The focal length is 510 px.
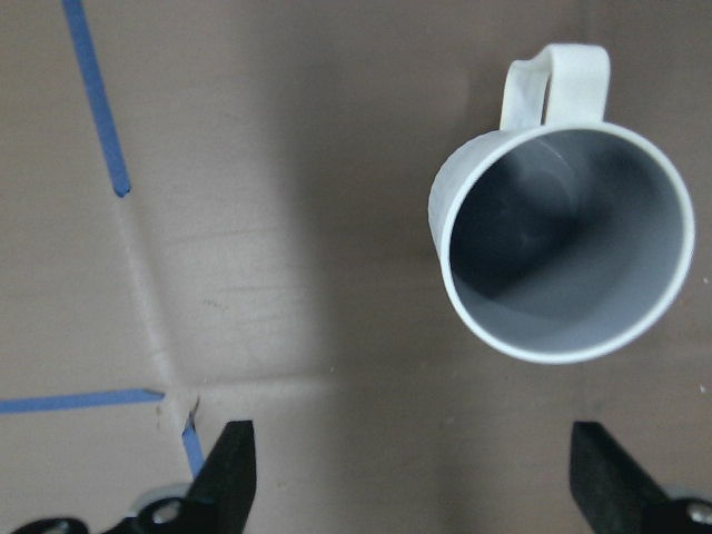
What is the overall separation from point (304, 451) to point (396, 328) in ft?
0.329

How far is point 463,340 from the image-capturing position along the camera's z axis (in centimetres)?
29.5

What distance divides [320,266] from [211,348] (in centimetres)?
8.4

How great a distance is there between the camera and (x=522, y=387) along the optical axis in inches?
11.89

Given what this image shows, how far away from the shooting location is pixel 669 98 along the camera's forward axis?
25.5 cm

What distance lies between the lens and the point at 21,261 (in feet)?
0.963

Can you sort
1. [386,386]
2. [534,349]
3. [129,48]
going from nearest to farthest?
[534,349] < [129,48] < [386,386]

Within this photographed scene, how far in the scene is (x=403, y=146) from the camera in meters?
0.267

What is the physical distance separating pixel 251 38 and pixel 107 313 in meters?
0.175

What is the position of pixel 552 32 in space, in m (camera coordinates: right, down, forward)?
(0.093, -0.113, 0.250)

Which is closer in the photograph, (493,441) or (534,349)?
(534,349)

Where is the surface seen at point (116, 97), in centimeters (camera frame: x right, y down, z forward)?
(-12.7, -8.8, 26.7)

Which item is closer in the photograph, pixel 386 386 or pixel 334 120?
pixel 334 120

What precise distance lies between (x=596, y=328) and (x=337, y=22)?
184 millimetres

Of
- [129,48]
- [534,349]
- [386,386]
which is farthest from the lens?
[386,386]

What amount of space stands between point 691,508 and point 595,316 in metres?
0.105

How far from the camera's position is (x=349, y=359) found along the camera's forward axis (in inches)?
11.87

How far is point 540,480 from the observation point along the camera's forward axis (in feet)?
1.047

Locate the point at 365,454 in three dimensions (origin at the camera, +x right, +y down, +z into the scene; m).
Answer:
(0.003, 0.117, 0.319)

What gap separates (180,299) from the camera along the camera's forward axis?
0.296 metres

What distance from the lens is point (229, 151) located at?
0.272m

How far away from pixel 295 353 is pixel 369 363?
4.4cm
